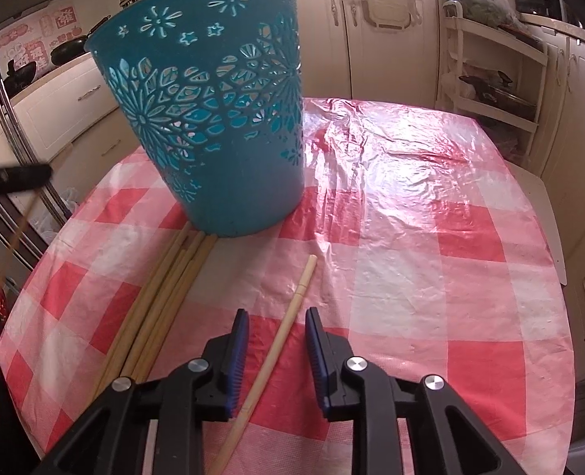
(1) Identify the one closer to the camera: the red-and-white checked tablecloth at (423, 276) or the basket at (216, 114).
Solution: basket
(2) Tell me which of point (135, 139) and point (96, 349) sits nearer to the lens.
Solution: point (96, 349)
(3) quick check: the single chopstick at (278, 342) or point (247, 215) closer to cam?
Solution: single chopstick at (278, 342)
